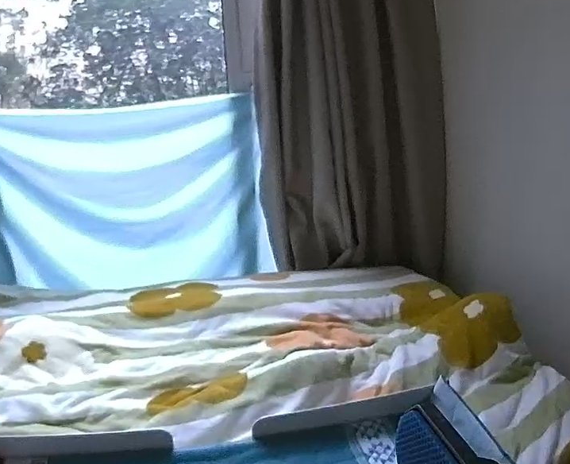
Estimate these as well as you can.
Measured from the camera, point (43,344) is 43.3in away.
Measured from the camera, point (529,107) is 49.3in away.
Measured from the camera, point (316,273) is 64.5in away.
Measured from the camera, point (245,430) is 33.9in away.
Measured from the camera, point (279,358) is 41.8in away.
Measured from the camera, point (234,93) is 67.2in away.
